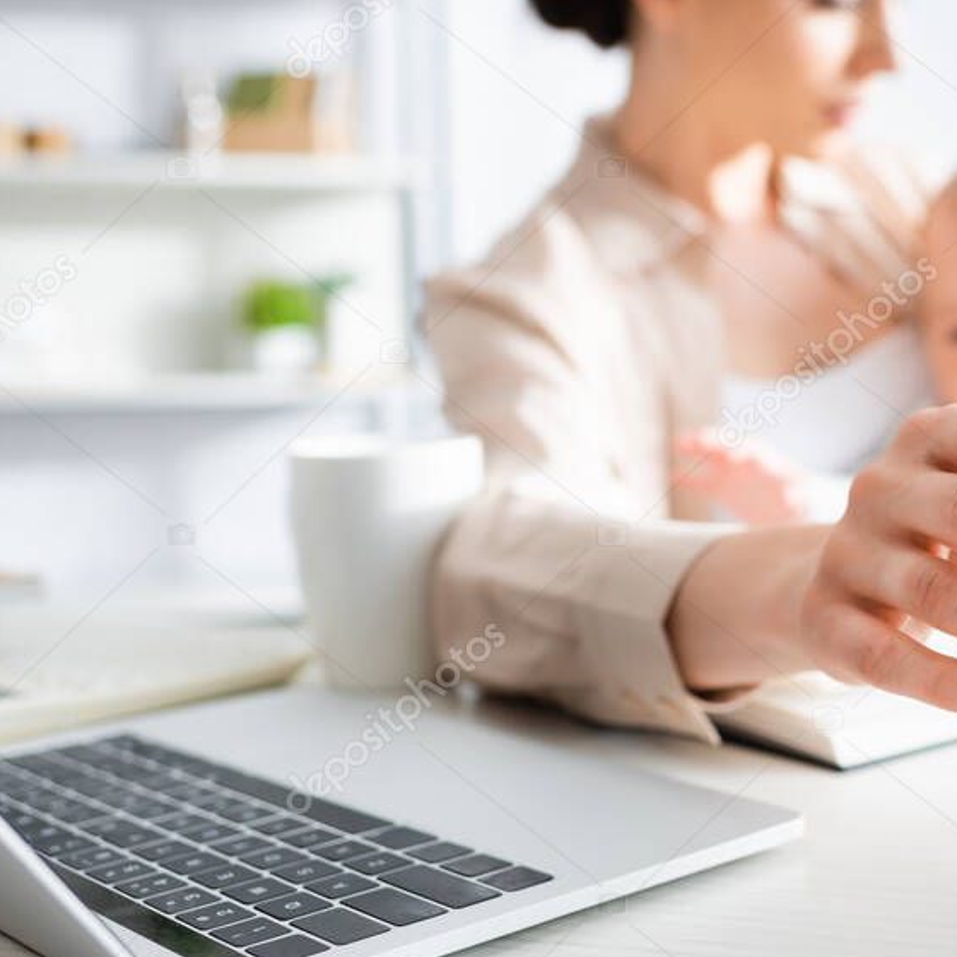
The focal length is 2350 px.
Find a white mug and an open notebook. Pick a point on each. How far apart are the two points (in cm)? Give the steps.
White mug: pixel (375, 547), depth ≈ 95.6 cm
Open notebook: pixel (880, 716), depth ≈ 82.8 cm
Gap across the image ≈ 20.5 cm
Depth gap = 95.6 − 82.8 = 12.8 cm
Total distance = √(gap across the image² + depth gap²) = √(20.5² + 12.8²) = 24.2 cm
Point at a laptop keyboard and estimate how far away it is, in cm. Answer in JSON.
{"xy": [231, 857], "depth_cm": 70.1}
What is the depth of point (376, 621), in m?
0.955
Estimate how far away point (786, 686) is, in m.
0.871
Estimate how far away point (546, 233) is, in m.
1.315
